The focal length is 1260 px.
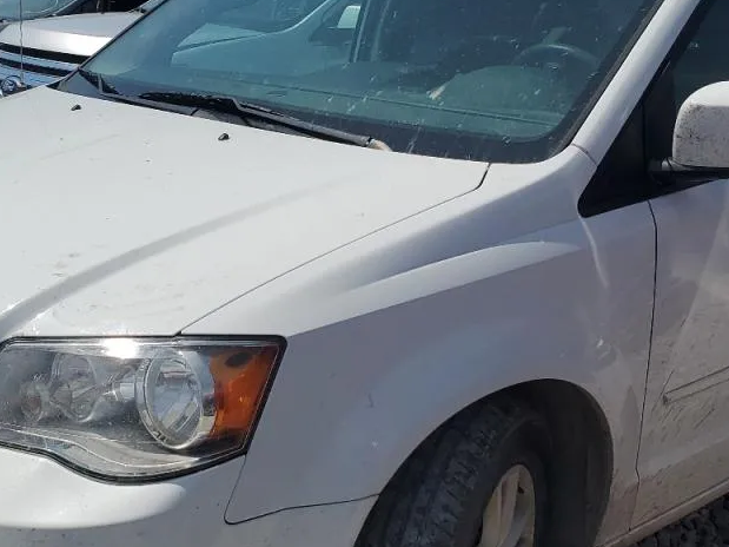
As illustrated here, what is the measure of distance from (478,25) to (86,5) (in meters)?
6.65

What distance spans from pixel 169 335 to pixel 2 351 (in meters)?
0.29

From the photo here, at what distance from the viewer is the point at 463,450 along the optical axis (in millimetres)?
2350

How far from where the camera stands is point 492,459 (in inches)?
94.0

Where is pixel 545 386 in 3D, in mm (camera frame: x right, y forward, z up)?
(373, 2586, -232)

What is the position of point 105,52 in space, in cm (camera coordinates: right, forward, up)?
(-77, 379, 66)

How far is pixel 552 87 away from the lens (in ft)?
9.32

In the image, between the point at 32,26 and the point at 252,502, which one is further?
the point at 32,26

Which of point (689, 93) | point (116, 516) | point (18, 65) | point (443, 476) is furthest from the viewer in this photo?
point (18, 65)

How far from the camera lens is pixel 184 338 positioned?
2060mm

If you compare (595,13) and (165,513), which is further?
(595,13)

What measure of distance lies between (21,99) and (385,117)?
1.21 m

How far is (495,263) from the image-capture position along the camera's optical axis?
2423 mm

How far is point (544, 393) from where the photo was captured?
2618 mm

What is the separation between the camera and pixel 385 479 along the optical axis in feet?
7.13

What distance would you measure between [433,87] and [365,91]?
167 millimetres

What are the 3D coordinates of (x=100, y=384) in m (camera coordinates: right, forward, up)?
(-0.44, 2.08, -0.18)

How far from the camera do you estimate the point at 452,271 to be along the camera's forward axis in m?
2.34

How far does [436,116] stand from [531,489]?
0.86 metres

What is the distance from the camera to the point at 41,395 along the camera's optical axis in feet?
6.86

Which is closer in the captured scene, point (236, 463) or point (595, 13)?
point (236, 463)

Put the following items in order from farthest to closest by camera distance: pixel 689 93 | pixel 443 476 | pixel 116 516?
pixel 689 93 > pixel 443 476 > pixel 116 516

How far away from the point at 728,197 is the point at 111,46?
74.1 inches
